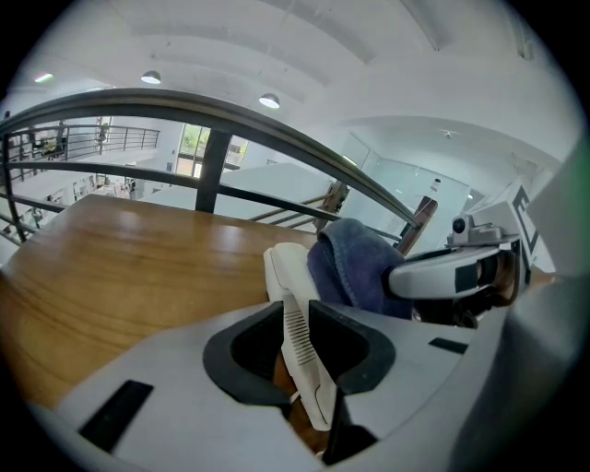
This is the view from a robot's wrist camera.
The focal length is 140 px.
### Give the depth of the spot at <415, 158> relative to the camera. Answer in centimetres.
324.6 centimetres.

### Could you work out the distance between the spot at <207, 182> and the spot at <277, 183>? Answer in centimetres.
181.8 centimetres.

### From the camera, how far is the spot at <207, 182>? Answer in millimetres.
369 millimetres.

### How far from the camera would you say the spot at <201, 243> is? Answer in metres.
0.248 metres.

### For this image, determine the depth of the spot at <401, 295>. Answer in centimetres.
8.5 centimetres.

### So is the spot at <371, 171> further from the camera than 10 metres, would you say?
No.

